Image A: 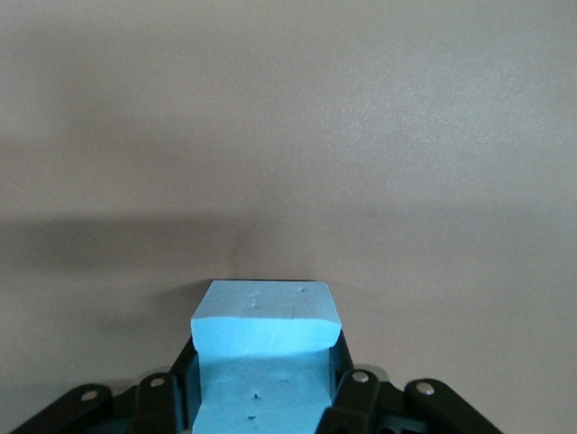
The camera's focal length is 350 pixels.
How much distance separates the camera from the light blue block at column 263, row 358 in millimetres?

133mm

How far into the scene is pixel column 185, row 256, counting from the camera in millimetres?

197mm

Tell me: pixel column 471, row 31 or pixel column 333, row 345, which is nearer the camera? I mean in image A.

Pixel column 333, row 345

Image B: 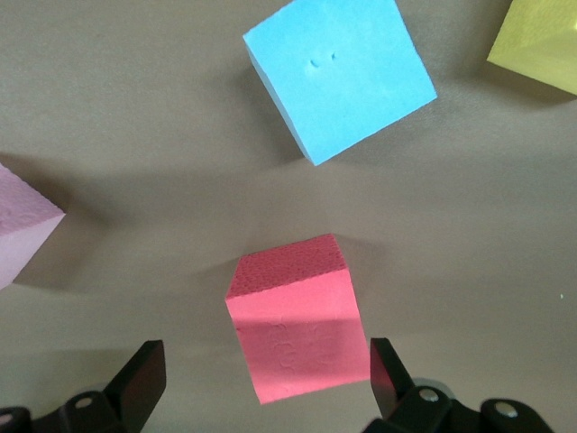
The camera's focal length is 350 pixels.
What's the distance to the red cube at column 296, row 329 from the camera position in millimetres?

167mm

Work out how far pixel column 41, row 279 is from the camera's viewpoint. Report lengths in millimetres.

218mm

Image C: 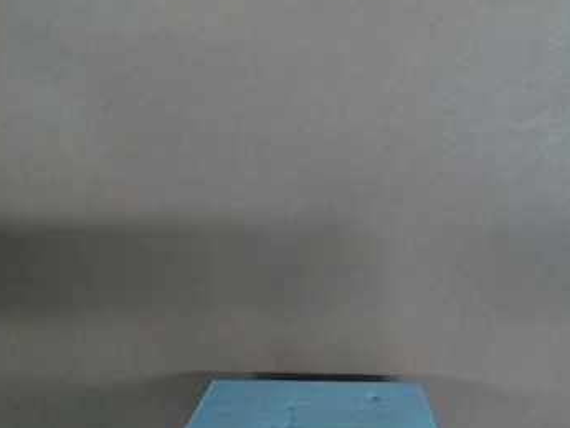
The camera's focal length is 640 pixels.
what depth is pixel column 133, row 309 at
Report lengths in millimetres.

208mm

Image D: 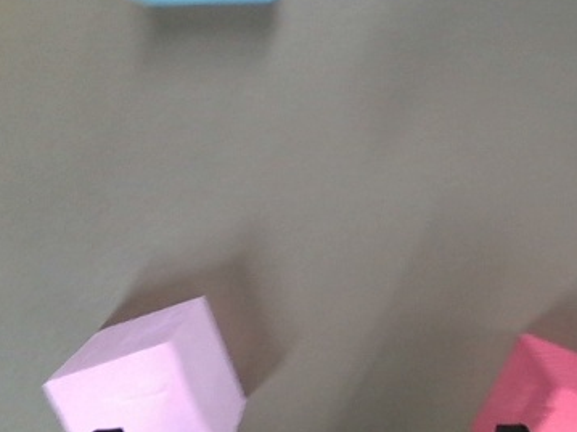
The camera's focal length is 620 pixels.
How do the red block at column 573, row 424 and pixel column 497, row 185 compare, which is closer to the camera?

The red block at column 573, row 424

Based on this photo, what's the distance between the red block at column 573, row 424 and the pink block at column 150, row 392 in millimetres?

179mm

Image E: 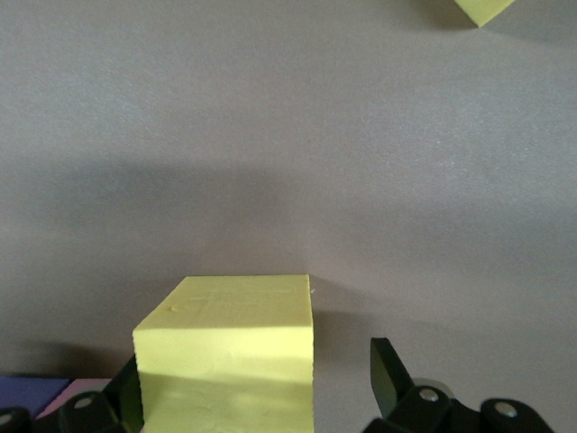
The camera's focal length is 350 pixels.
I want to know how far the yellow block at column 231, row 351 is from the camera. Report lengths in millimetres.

113mm

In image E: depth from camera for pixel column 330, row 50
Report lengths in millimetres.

158mm

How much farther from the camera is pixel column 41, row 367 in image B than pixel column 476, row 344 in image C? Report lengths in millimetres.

37mm

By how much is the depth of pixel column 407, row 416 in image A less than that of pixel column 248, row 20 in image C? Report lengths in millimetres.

98mm

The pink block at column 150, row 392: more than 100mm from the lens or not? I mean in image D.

Yes

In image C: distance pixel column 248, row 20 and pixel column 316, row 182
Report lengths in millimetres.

53mm

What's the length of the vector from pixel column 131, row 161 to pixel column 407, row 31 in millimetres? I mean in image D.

146mm

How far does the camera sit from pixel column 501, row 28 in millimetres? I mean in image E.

154mm

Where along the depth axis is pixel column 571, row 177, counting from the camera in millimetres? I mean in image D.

290mm

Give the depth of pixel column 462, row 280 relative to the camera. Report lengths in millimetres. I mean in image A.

205mm

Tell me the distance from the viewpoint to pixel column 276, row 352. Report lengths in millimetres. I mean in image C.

203mm

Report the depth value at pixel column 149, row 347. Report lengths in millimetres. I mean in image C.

208mm

